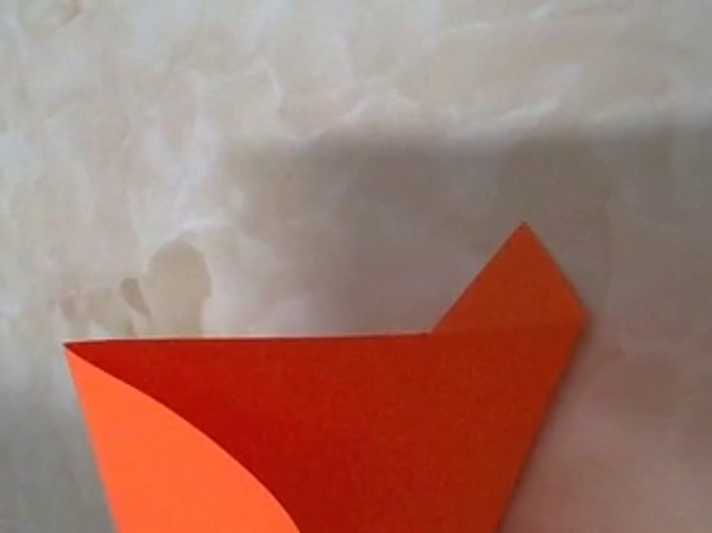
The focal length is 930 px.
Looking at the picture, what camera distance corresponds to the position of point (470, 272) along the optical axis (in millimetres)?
145

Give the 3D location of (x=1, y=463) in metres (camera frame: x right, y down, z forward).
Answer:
(-0.121, 0.067, 0.305)

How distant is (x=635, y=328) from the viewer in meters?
0.124

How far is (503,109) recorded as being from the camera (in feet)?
0.453

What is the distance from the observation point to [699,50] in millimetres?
116

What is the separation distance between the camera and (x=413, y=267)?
6.05 inches

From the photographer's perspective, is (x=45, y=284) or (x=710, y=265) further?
(x=45, y=284)

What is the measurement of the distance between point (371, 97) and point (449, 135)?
18 mm

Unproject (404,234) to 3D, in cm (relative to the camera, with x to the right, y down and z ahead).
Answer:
(0.8, -0.5, 15.4)

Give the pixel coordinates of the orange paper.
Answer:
(385, 432)

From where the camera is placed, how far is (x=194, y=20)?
193 millimetres

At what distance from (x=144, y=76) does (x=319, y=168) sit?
2.42 inches

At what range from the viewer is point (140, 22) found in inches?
8.20

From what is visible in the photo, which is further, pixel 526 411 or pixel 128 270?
pixel 128 270

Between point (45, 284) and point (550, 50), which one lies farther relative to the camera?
point (45, 284)

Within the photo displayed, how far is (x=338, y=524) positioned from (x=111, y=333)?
13.2 cm

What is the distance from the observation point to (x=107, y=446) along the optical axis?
0.448 ft

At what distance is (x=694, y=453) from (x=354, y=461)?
0.044 m
